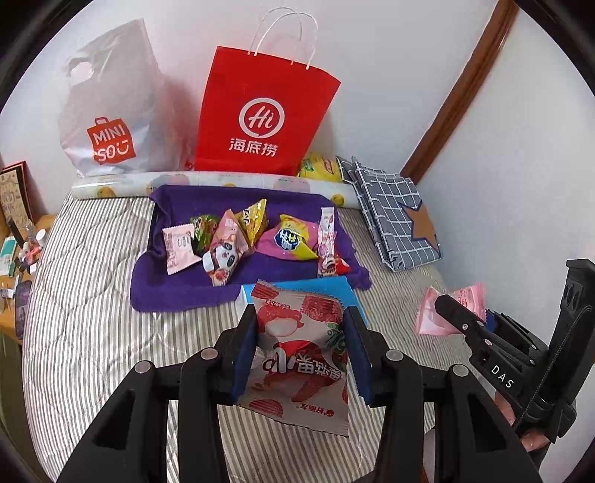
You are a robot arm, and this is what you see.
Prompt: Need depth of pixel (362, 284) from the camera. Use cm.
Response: 40.6

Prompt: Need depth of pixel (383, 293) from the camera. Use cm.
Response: 42.5

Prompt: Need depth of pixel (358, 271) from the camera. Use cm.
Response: 38.3

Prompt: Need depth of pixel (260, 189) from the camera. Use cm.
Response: 42.3

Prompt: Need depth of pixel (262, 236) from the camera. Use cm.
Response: 36.4

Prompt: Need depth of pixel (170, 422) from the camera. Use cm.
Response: 17.3

